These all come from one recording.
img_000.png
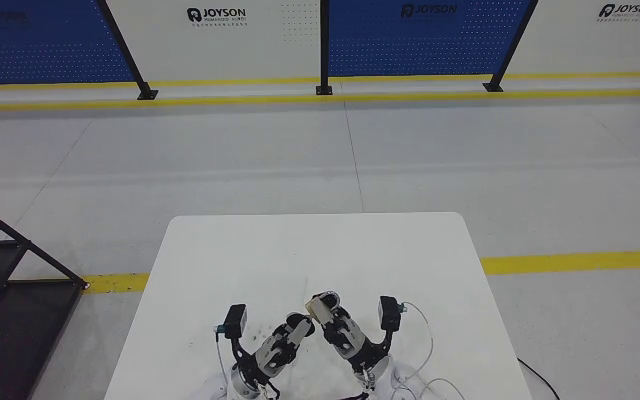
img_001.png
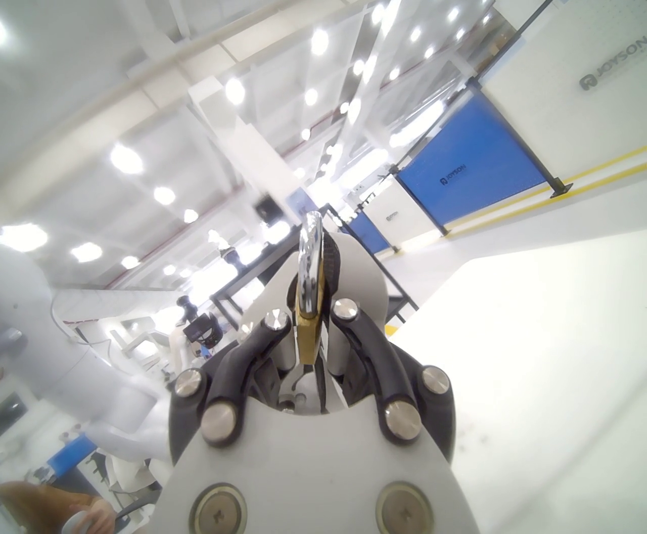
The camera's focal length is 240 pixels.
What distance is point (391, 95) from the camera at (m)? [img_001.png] Looks like 4.12 m.
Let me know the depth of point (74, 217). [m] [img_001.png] Maybe 2.42 m.
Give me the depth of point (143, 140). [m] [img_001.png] The depth is 2.28 m.
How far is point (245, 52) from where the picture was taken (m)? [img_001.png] I'd say 1.96 m.
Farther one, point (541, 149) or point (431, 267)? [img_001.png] Point (431, 267), by depth.
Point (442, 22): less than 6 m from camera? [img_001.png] yes
